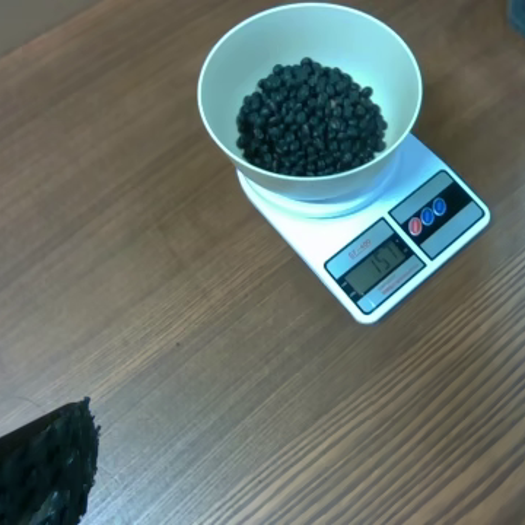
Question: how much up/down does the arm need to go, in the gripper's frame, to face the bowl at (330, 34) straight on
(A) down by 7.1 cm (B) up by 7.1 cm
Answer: (B) up by 7.1 cm

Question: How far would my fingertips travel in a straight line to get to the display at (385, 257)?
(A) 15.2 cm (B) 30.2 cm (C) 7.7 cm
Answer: (B) 30.2 cm

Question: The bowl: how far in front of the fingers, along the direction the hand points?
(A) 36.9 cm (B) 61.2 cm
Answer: (A) 36.9 cm

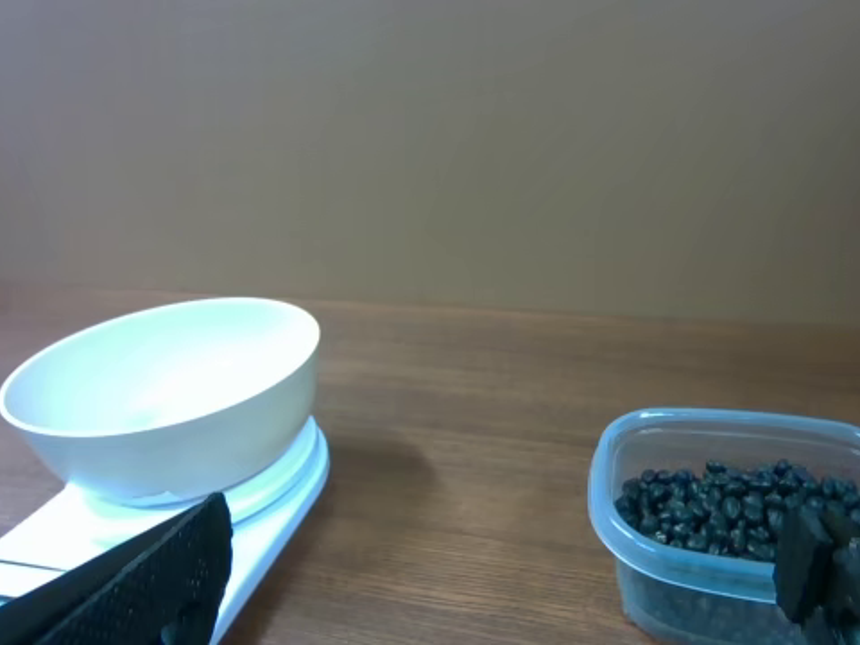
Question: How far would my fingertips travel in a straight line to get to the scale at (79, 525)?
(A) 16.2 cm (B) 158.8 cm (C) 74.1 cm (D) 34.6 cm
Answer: (D) 34.6 cm

